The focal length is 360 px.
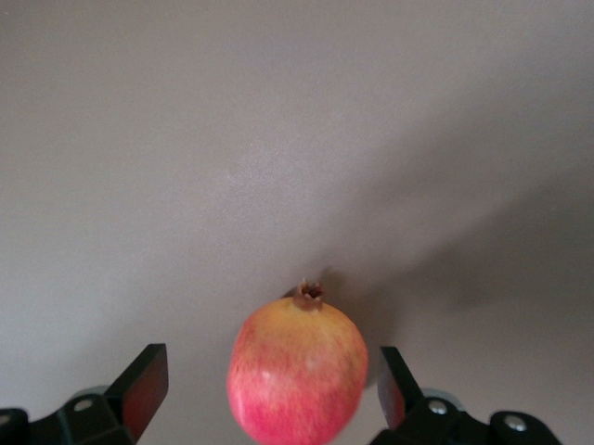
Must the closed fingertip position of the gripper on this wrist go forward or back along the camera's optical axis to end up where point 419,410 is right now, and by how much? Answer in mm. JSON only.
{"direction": "back", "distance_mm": 60}

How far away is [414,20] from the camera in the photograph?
0.622 ft

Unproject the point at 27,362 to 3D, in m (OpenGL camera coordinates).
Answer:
(-0.219, -0.111, -0.286)

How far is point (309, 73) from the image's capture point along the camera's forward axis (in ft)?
0.675

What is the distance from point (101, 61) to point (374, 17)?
175 mm

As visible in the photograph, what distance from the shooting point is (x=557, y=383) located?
0.197m

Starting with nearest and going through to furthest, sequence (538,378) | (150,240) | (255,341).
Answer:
(255,341) → (538,378) → (150,240)

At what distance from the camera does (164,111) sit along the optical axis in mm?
229

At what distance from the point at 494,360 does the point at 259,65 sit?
21.8cm

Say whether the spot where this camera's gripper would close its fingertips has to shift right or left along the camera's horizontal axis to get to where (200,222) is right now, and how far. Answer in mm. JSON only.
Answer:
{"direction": "left", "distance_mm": 54}

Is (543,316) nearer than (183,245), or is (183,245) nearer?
(543,316)

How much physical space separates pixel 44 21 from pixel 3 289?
202 millimetres

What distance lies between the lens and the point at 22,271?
0.898ft

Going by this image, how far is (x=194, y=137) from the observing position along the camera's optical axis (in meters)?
0.227

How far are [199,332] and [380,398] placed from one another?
0.478 ft

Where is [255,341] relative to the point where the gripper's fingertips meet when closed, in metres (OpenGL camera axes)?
(-0.011, 0.002, -0.012)

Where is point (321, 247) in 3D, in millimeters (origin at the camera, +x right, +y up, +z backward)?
(13, -15, -218)

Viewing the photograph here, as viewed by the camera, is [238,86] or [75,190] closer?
[238,86]

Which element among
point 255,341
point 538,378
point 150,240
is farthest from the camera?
point 150,240

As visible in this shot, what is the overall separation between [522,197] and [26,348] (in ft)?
1.204

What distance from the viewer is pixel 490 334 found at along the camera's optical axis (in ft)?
0.662

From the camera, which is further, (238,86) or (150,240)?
(150,240)

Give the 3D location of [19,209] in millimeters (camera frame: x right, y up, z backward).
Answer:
(-209, 10, -265)

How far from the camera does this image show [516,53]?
181 millimetres

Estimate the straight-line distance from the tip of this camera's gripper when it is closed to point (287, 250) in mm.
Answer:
74

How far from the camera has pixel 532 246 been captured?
191 mm

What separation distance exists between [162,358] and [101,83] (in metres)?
0.188
